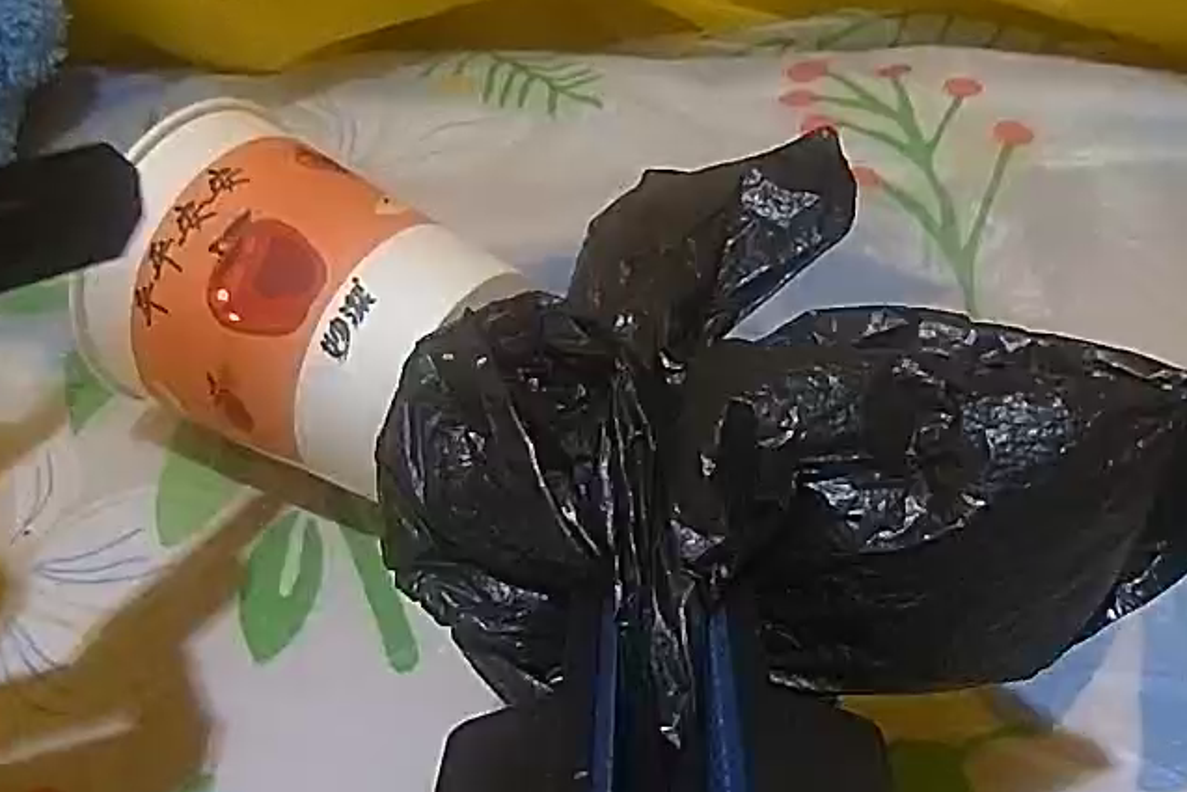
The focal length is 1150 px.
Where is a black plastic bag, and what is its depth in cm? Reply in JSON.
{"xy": [940, 500], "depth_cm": 11.3}
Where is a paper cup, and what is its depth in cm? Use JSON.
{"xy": [276, 297], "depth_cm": 20.6}
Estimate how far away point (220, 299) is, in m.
0.208
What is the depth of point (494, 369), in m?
0.133
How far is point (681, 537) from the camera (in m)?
0.114
